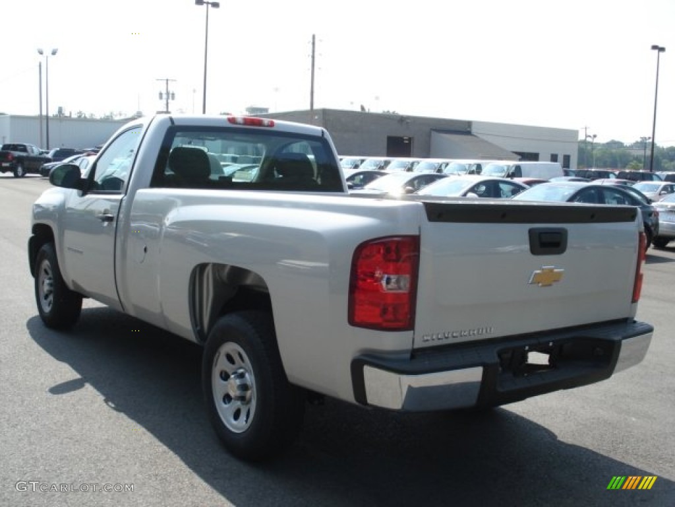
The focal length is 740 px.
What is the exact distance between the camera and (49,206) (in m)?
7.13

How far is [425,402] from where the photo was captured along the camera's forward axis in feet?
11.3

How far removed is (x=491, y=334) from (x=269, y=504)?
4.79 ft

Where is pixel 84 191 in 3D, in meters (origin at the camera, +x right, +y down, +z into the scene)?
(-2.22, -0.54, 6.49)

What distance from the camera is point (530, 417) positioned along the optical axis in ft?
17.7

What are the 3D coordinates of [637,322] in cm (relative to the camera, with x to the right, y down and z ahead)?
(192, 44, 474)

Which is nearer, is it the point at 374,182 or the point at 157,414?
the point at 157,414

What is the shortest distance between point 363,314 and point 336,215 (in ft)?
1.79

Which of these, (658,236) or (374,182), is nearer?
(658,236)

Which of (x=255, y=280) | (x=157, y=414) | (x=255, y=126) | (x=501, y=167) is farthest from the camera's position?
(x=501, y=167)

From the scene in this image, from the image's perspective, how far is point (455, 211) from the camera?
143 inches

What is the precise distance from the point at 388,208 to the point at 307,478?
5.54 ft

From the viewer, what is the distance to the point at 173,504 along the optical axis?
3.84 m

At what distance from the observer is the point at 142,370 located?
618 centimetres

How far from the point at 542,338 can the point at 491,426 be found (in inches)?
52.2

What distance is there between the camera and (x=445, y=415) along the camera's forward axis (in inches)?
214

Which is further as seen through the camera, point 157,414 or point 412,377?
point 157,414

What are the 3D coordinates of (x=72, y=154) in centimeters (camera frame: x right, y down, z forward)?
(-1747, -651, 4897)

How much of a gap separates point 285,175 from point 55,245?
7.94ft

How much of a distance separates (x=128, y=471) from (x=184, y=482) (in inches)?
14.4

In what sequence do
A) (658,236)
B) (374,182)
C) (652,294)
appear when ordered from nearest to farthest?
1. (652,294)
2. (658,236)
3. (374,182)

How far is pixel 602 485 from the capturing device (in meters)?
4.30

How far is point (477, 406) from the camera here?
3.70 meters
